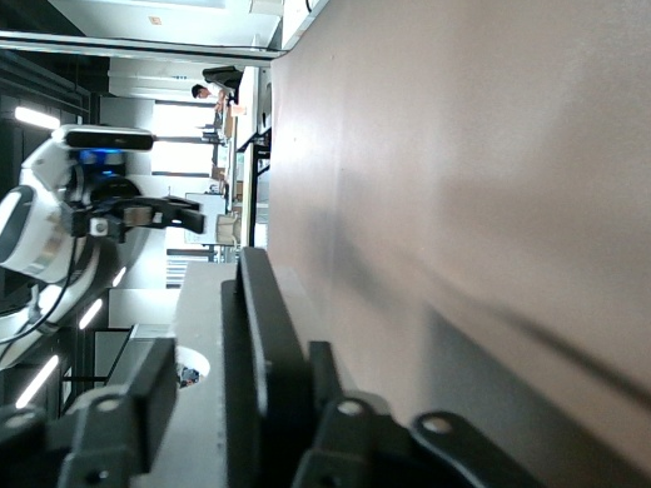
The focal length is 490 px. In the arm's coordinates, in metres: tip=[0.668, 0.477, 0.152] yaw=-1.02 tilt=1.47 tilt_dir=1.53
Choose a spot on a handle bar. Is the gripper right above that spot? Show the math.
Handle bar: pixel (259, 363)
Where the gripper would land: (635, 364)
Error right in the image ≈ 0.018 m, ignoring height (the point only appears left of the landing spot because of the viewpoint)
Error up in the image ≈ -0.002 m
Image right, in the arm's axes = (cos(yaw), sin(yaw)) = (cos(-1.02), sin(-1.02)) = (0.523, -0.852)
Image up, in the arm's axes = (-sin(yaw), cos(yaw)) = (0.852, 0.523)
Move = error right × image right + error up × image up = 0.018 × (0.523, -0.852) + (-0.002) × (0.852, 0.523) = (0.008, -0.016) m
New position = tip + move = (0.668, 0.477) + (0.008, -0.016) = (0.676, 0.461) m
Length of the move = √(0.008² + (-0.016)²) = 0.018 m
Lined up (within 0.02 m)? 0.018 < 0.02, so yes
